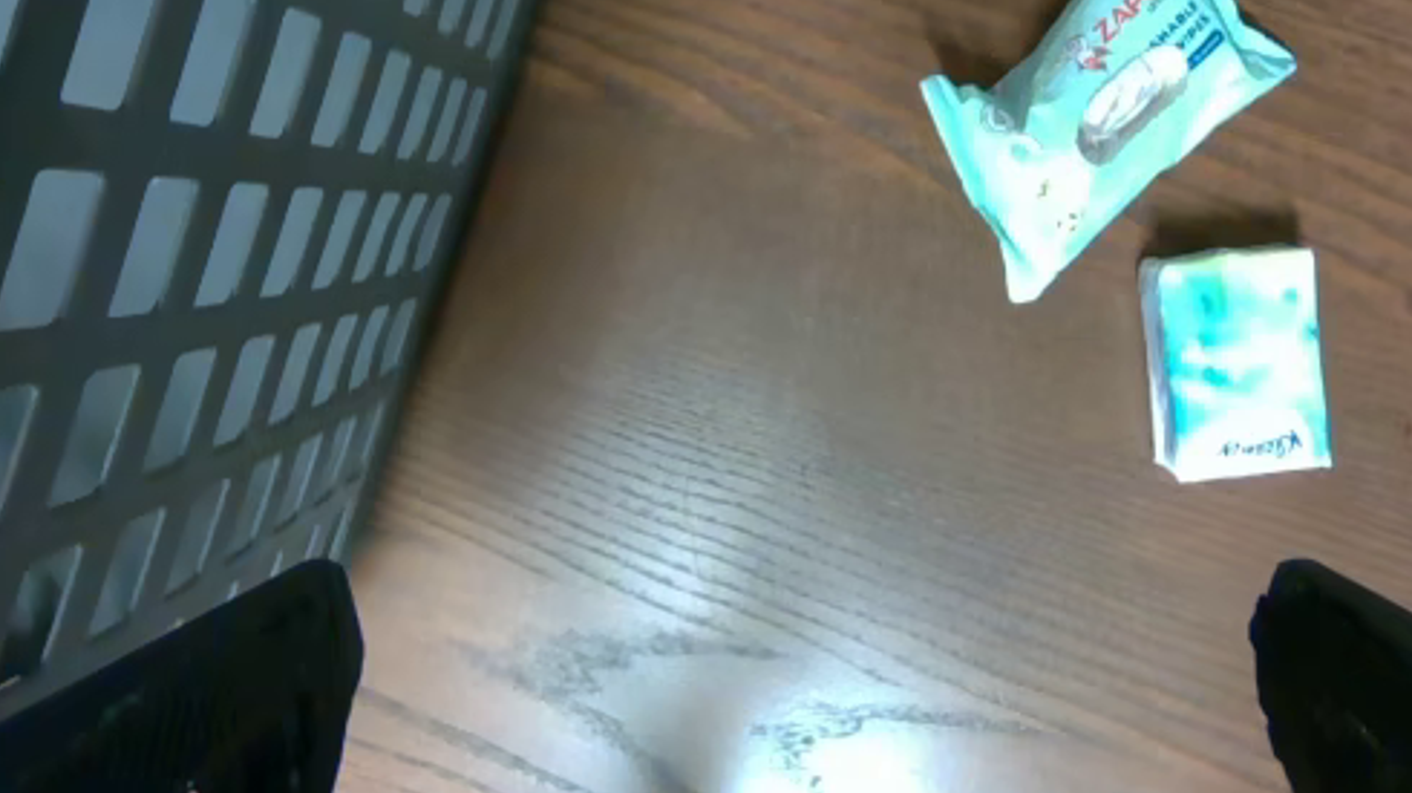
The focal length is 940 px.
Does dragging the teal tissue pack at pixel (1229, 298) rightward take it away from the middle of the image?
yes
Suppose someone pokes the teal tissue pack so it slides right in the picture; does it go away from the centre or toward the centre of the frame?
away from the centre
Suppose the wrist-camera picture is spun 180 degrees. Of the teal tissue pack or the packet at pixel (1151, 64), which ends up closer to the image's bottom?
the packet
